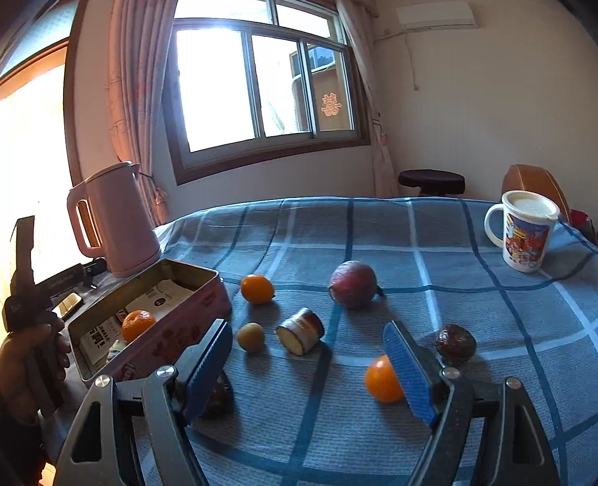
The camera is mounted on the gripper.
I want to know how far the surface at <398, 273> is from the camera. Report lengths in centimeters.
29.4cm
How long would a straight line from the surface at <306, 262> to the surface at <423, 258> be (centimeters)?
17.4cm
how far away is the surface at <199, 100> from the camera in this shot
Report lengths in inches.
45.9in
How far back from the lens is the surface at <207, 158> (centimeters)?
126.3cm
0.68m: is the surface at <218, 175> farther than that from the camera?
Yes
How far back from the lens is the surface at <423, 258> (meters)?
0.317m
